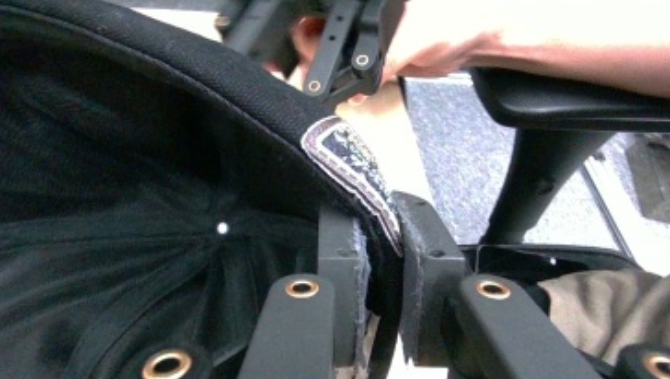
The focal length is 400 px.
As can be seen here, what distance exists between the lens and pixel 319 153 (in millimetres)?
86

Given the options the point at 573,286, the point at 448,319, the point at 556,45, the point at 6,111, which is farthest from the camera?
the point at 573,286

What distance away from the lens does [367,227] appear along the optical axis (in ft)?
0.290

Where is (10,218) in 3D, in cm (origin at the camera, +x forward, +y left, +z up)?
(17.5, 14.3, -1.3)

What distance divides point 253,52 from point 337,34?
46 millimetres

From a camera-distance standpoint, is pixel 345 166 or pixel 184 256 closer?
pixel 345 166

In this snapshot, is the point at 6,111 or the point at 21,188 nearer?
the point at 6,111

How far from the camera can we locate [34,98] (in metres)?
0.141

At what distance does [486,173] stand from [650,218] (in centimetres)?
52.7

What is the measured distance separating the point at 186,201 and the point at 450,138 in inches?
43.13

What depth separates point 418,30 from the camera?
0.247m

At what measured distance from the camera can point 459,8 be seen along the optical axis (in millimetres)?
259

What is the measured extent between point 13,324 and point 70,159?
0.237 feet

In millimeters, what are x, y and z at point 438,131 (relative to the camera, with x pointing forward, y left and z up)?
(1205, -313, 174)

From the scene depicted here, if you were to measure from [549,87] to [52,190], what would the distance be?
324mm

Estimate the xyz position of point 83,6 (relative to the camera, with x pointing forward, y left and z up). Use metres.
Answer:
(0.085, 0.053, 0.039)

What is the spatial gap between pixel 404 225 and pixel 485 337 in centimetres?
3.3

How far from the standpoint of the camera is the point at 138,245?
0.617 feet

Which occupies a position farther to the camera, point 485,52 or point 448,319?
point 485,52

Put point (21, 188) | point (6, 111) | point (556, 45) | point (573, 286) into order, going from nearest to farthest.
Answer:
point (6, 111) → point (21, 188) → point (556, 45) → point (573, 286)

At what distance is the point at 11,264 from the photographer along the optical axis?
17.2 cm

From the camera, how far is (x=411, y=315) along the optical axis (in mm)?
83

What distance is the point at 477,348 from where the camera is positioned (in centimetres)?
6.2
